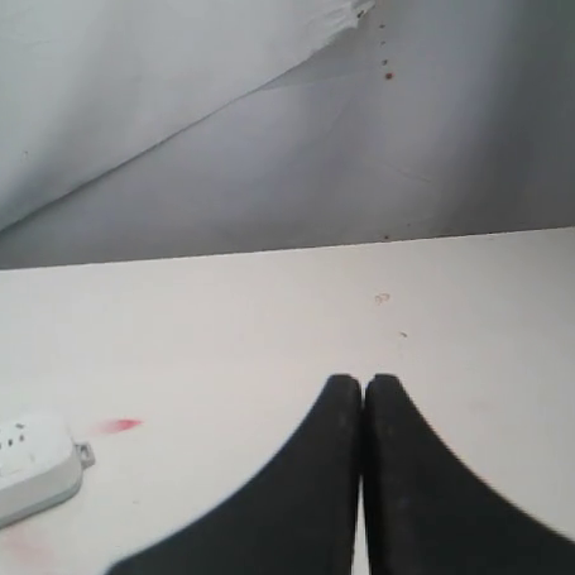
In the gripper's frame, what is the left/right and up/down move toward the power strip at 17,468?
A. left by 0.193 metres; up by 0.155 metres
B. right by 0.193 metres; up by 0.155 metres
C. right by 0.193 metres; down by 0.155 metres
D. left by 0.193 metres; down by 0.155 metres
D

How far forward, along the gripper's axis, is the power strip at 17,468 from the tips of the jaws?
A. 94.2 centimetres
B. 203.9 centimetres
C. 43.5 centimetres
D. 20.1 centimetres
D

